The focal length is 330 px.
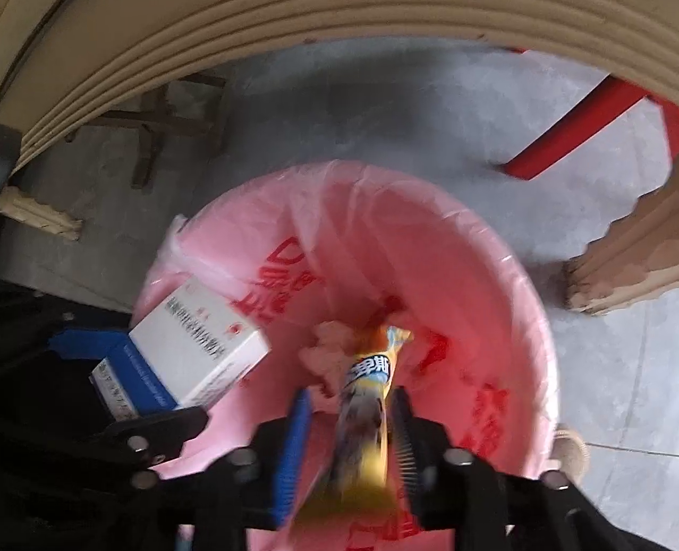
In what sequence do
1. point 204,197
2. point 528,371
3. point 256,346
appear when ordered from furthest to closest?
1. point 204,197
2. point 256,346
3. point 528,371

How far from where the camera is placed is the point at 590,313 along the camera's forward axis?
1.083 feet

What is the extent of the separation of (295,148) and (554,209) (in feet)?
1.38

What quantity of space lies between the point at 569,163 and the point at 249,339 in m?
0.51

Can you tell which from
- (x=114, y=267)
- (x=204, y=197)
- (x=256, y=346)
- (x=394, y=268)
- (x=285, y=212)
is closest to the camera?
(x=256, y=346)

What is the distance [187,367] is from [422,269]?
6.09 inches

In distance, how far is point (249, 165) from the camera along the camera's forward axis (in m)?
0.55

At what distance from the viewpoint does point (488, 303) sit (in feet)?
0.50

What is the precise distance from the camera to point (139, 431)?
0.09 metres

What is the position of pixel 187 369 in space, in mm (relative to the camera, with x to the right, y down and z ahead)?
(-69, 41, 131)

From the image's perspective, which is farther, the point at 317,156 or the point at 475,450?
the point at 317,156

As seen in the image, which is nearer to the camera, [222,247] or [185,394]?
[185,394]

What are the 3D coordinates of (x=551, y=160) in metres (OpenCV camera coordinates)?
(0.268, -0.158, 0.338)

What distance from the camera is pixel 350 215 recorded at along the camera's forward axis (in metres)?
0.19

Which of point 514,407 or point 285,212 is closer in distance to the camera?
point 514,407

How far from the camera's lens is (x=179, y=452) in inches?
4.13

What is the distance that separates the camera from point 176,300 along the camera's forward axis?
15.7cm

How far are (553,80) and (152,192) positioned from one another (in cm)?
84.2

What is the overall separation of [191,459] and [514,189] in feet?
1.60

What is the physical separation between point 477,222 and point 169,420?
0.517 ft

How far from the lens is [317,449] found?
31.2 cm

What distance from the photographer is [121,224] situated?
637 millimetres

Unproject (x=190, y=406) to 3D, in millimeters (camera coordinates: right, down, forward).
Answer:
(-66, 56, 124)
